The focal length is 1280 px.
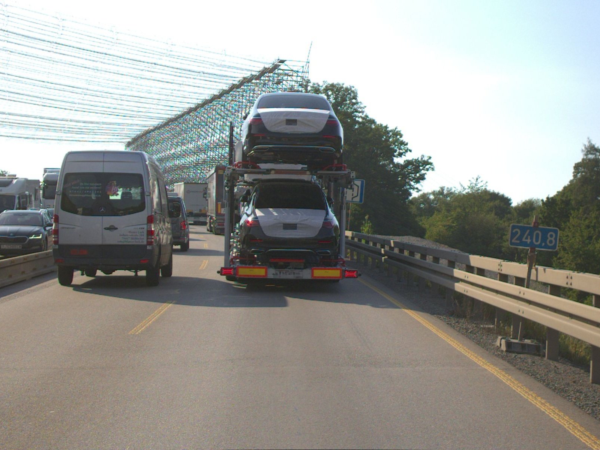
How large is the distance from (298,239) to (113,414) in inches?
538

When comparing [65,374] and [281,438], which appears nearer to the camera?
[281,438]

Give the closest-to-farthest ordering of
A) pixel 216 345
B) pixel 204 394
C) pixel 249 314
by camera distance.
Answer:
pixel 204 394
pixel 216 345
pixel 249 314

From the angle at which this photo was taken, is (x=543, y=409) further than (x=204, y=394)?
No

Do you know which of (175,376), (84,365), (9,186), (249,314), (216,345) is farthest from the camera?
(9,186)

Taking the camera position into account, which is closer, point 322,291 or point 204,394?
point 204,394

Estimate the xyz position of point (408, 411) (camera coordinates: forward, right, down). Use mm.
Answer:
(9697, 823, 1400)

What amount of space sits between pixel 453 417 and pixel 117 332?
7204 millimetres

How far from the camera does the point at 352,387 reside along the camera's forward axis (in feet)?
35.7

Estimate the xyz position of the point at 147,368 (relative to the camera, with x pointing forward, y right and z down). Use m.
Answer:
(12.17, -1.44, 1.34)

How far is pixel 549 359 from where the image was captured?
13.7 m

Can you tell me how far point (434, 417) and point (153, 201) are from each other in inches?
594

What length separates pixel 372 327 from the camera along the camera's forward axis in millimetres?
16831

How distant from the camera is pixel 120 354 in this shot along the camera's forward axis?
1329cm

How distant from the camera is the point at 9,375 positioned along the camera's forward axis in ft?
37.9

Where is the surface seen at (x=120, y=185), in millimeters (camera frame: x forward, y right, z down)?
(23962, -3344, -734)

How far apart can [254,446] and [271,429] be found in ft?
1.60

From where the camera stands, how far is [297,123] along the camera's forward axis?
75.6ft

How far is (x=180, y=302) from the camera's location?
20802 mm

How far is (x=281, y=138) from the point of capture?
75.7 ft

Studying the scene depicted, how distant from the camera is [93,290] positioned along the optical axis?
77.4 ft

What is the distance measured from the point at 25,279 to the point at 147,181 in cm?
327

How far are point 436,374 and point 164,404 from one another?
2.98 m
